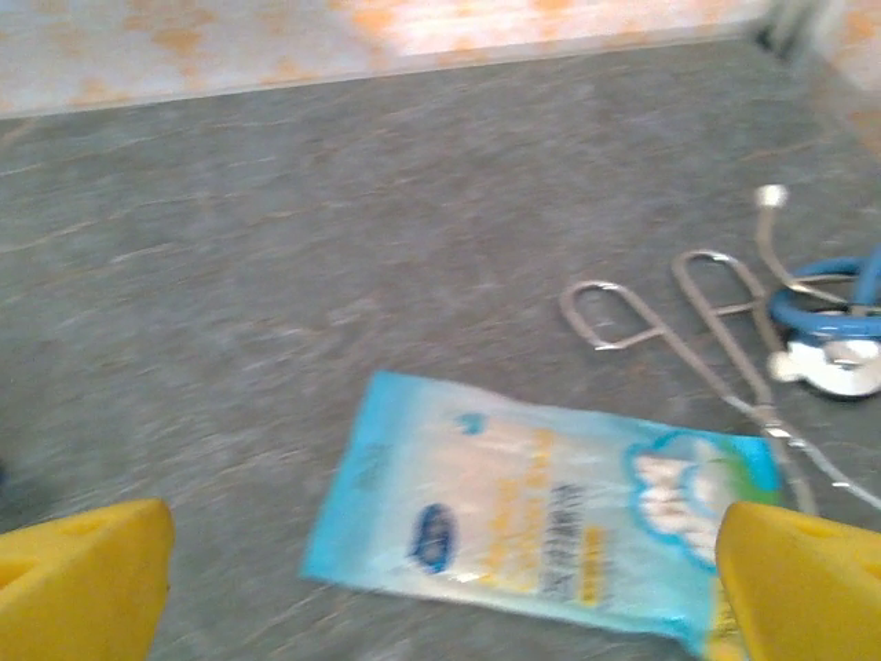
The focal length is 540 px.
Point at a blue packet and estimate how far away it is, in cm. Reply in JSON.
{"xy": [523, 497], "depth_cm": 20.8}
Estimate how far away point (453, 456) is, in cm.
22.1
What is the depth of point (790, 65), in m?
0.454
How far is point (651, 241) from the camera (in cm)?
30.4
